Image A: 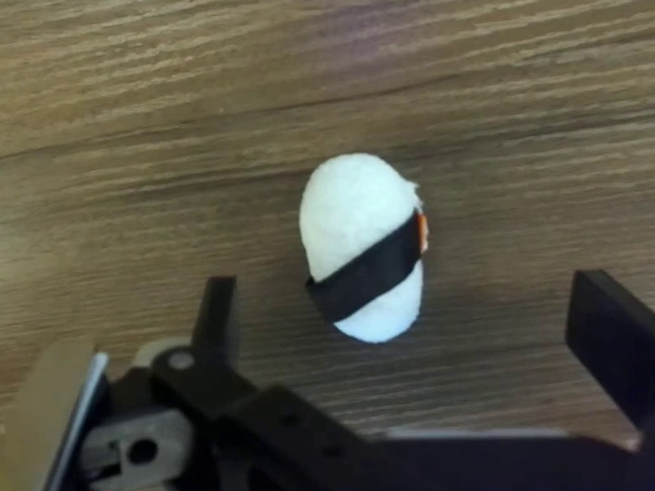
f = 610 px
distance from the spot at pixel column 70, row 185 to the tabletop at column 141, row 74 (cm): 4.7
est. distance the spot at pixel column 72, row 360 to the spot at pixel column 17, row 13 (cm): 13.2
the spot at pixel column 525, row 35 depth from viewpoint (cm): 19.1
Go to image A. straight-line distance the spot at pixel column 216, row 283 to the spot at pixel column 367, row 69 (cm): 8.9
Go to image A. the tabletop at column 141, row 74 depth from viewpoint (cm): 19.5
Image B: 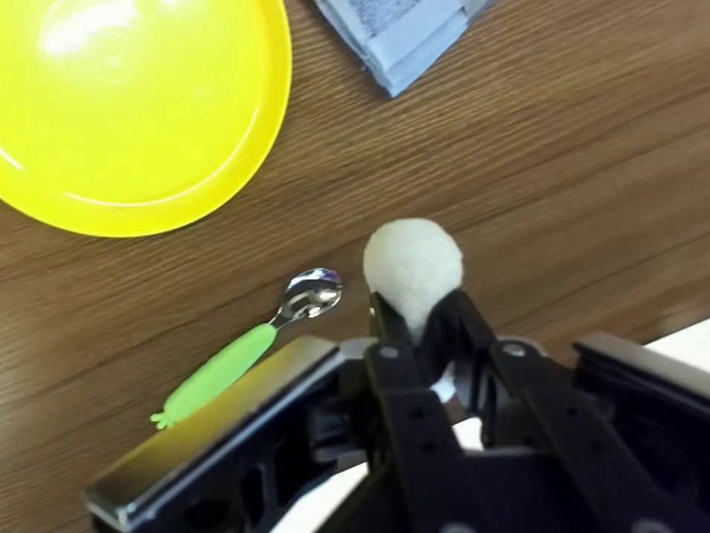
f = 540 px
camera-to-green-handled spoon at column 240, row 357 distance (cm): 34.7
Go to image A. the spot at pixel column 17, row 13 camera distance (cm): 18.8
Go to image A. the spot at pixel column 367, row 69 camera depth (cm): 19.5
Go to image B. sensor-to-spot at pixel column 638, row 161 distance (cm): 37.1
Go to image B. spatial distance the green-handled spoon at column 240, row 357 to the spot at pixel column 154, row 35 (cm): 19.4
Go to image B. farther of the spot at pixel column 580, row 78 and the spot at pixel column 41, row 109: spot at pixel column 580, row 78
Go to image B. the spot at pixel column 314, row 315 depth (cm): 34.6
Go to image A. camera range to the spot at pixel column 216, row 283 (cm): 14.9
